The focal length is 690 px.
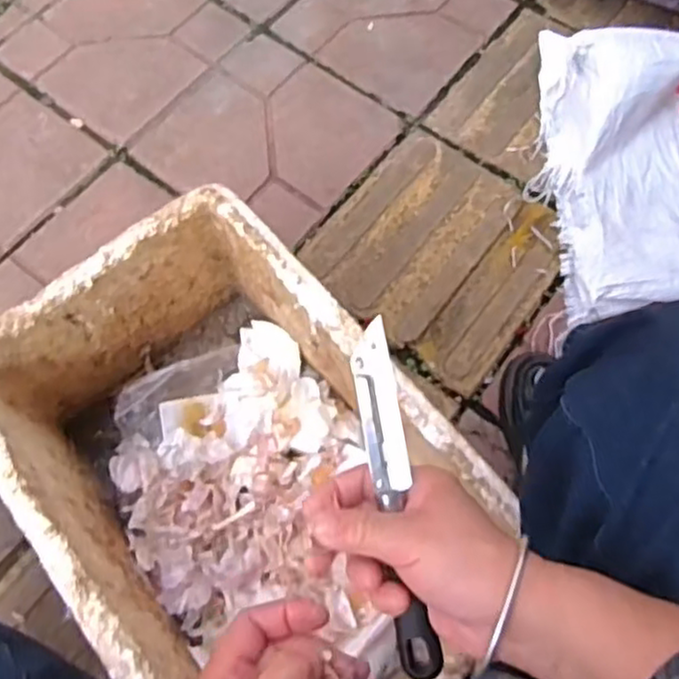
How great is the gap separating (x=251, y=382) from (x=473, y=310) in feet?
0.979

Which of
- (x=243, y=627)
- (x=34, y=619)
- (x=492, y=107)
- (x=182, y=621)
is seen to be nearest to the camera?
(x=243, y=627)

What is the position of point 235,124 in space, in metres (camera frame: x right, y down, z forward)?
(-0.153, -0.320, 1.002)

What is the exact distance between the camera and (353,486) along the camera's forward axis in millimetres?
401

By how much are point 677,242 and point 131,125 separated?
78.0 centimetres

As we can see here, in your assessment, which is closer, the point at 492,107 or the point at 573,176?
the point at 573,176

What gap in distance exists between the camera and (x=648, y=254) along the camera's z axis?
0.865 meters

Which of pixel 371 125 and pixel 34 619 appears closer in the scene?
pixel 34 619

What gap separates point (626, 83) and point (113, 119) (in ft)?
2.391

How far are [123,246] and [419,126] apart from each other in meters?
0.511

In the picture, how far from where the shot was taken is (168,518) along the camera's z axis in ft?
2.381

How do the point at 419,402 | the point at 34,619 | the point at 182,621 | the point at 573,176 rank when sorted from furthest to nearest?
the point at 573,176, the point at 34,619, the point at 182,621, the point at 419,402

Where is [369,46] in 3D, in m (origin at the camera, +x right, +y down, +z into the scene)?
(0.047, -0.461, 1.041)

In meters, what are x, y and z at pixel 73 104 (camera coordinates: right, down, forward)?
(-0.397, -0.352, 1.013)

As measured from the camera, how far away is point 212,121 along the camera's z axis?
100.8cm

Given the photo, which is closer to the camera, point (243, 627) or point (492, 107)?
point (243, 627)

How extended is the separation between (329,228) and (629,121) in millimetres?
435

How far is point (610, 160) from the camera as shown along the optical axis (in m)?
0.910

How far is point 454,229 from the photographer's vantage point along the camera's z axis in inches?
36.47

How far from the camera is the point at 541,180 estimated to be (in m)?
0.925

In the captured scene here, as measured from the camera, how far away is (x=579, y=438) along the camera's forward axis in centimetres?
42.7

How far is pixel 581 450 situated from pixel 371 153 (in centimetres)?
64.8

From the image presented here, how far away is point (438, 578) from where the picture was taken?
13.71 inches
